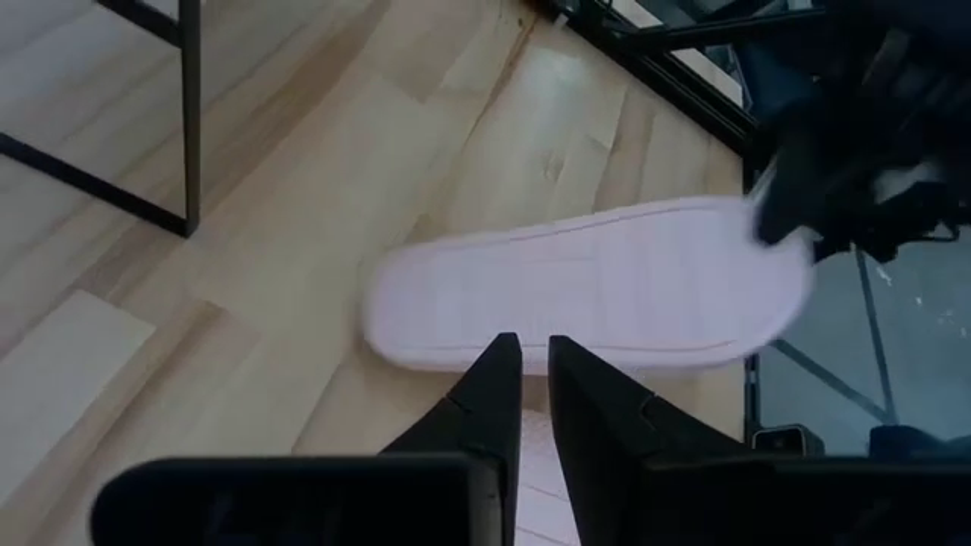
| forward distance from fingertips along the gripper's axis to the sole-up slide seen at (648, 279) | 7 inches |
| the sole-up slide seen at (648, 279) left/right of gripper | Right |
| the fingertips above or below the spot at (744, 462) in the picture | Above |
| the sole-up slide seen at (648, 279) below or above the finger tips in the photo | Above |
